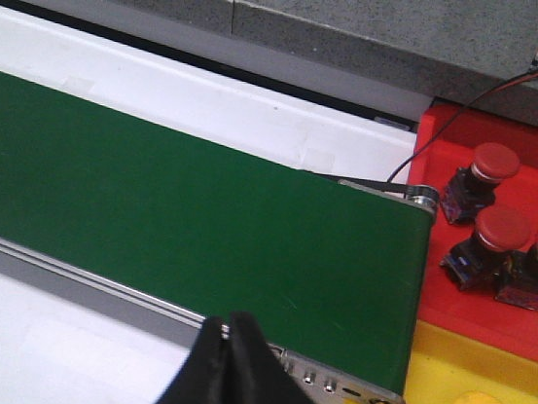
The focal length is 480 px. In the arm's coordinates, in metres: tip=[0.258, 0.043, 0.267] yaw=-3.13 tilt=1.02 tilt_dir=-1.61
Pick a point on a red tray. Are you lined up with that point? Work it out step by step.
Red tray: pixel (472, 313)
Spot straight below the gripper: below the picture
Error right in the picture ≈ 0.219 m
Error up in the picture ≈ 0.135 m
Picture right, in the arm's axes = (cos(yaw), sin(yaw)) = (cos(-3.13), sin(-3.13)) = (-1.000, -0.012)
Picture up, in the arm's axes = (-sin(yaw), cos(yaw)) = (0.012, -1.000)
Move = error right × picture right + error up × picture up = 0.219 × (-1.000, -0.012) + 0.135 × (0.012, -1.000) = (-0.217, -0.138) m
Target = tip + move = (0.258, 0.043) + (-0.217, -0.138) = (0.041, -0.095) m
Length of the move = √((-0.217)² + (-0.138)²) = 0.257 m
Lined up (within 0.02 m)? 0.257 ≥ 0.02, so no
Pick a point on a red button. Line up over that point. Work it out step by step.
Red button: pixel (502, 228)
Spot straight below the gripper: below the picture
Error right in the picture ≈ 0.215 m
Error up in the picture ≈ 0.167 m
Picture right, in the arm's axes = (cos(yaw), sin(yaw)) = (cos(-3.13), sin(-3.13)) = (-1.000, -0.012)
Picture up, in the arm's axes = (-sin(yaw), cos(yaw)) = (0.012, -1.000)
Move = error right × picture right + error up × picture up = 0.215 × (-1.000, -0.012) + 0.167 × (0.012, -1.000) = (-0.213, -0.170) m
Target = tip + move = (0.258, 0.043) + (-0.213, -0.170) = (0.045, -0.127) m
Length of the move = √((-0.213)² + (-0.170)²) = 0.273 m
Lined up before the move (within 0.02 m)? 0.273 ≥ 0.02, so no
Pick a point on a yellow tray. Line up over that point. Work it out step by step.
Yellow tray: pixel (452, 364)
Spot straight below the gripper: below the picture
Error right in the picture ≈ 0.189 m
Error up in the picture ≈ 0.093 m
Picture right, in the arm's axes = (cos(yaw), sin(yaw)) = (cos(-3.13), sin(-3.13)) = (-1.000, -0.012)
Picture up, in the arm's axes = (-sin(yaw), cos(yaw)) = (0.012, -1.000)
Move = error right × picture right + error up × picture up = 0.189 × (-1.000, -0.012) + 0.093 × (0.012, -1.000) = (-0.188, -0.095) m
Target = tip + move = (0.258, 0.043) + (-0.188, -0.095) = (0.070, -0.052) m
Length of the move = √((-0.188)² + (-0.095)²) = 0.211 m
Lined up before the move (within 0.02 m)? 0.211 ≥ 0.02, so no
